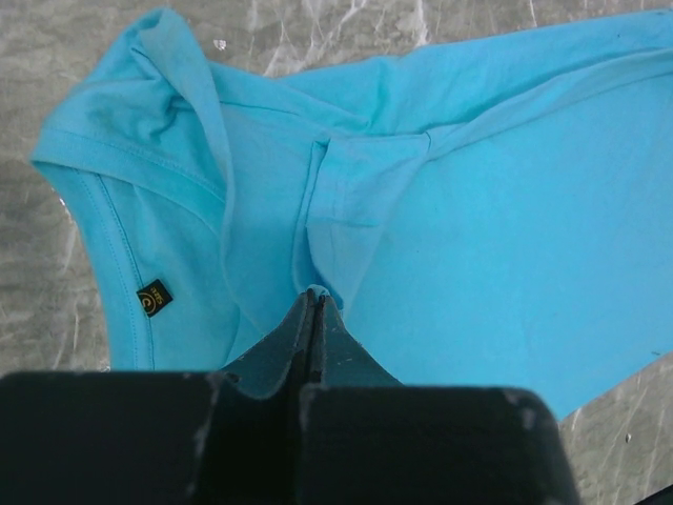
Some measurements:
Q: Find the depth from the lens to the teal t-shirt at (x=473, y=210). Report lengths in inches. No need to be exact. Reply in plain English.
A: The depth of the teal t-shirt at (x=473, y=210) is 13 in.
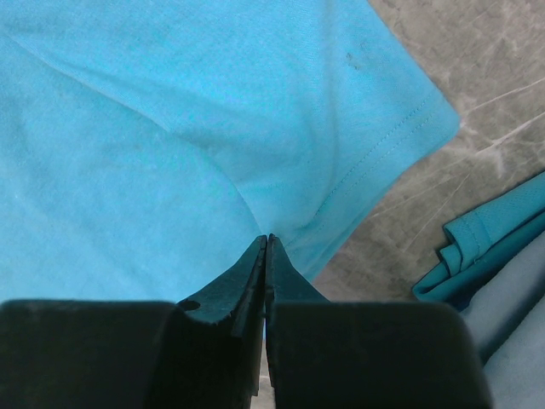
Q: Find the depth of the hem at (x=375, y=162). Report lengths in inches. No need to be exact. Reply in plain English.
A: The depth of the hem at (x=375, y=162) is 6 in.
